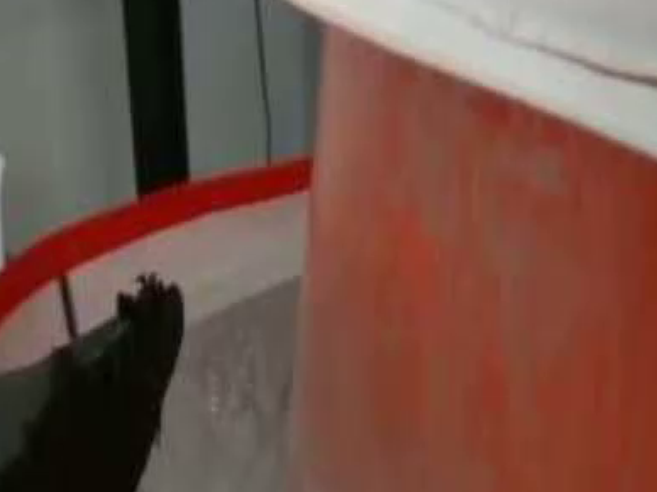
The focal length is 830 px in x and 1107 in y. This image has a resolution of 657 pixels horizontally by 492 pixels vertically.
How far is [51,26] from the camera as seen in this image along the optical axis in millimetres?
852

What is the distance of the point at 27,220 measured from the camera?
0.853m

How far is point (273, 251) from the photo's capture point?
24.0cm

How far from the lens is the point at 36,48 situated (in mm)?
839

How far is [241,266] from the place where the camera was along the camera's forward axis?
0.236 m

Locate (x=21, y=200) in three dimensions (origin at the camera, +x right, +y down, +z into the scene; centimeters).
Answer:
(-28.9, -3.1, 84.5)

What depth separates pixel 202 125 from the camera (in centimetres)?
103.0

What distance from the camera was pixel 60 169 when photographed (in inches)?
34.69

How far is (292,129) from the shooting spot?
4.067 feet

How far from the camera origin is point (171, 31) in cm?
84.3
